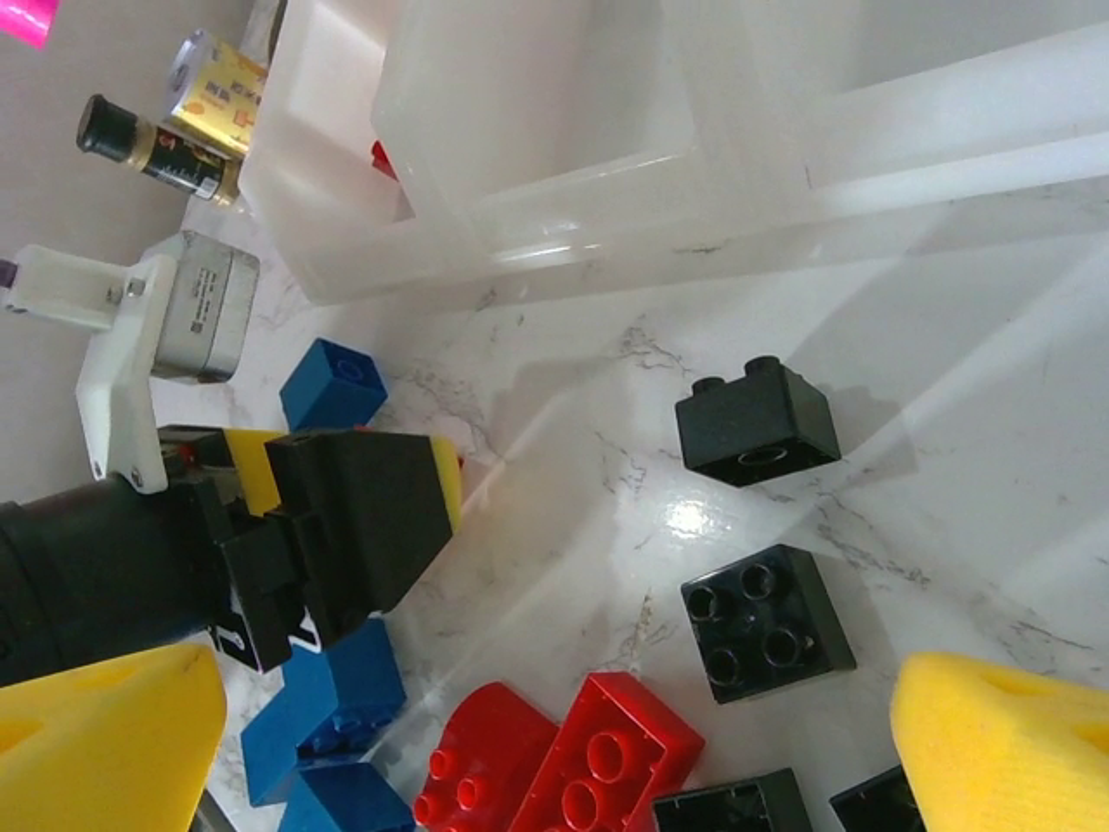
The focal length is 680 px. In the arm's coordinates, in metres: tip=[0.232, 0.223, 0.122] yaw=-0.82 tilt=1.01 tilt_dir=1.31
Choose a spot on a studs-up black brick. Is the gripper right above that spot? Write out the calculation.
Studs-up black brick: pixel (768, 631)
Where the gripper would land: (814, 684)
Error right in the image ≈ -0.007 m
Error up in the image ≈ 0.012 m
Image right, in the arm's axes = (cos(yaw), sin(yaw)) = (cos(-0.82), sin(-0.82)) = (0.682, -0.731)
Image up, in the arm's axes = (-sin(yaw), cos(yaw)) = (0.731, 0.682)
Move = error right × image right + error up × image up = -0.007 × (0.682, -0.731) + 0.012 × (0.731, 0.682) = (0.004, 0.013) m
Target = tip + move = (0.232, 0.223) + (0.004, 0.013) = (0.236, 0.236) m
Length of the move = √(0.004² + 0.013²) = 0.014 m
Lined up (within 0.02 m)? 0.014 < 0.02, so yes
